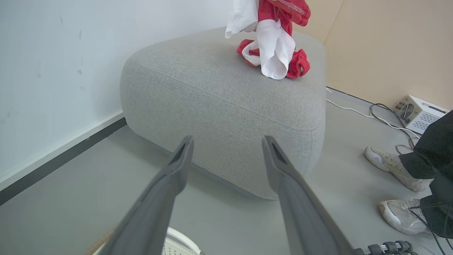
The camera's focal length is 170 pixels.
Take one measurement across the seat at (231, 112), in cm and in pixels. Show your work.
Real size ~ 53.9 cm
Opposite edges: (121, 104), (325, 119)
Size in pixels = sqrt((325 - 121)**2 + (119 - 104)**2) = 205 px
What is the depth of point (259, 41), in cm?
38.2
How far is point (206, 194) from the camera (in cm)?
54.4
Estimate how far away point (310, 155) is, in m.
0.374
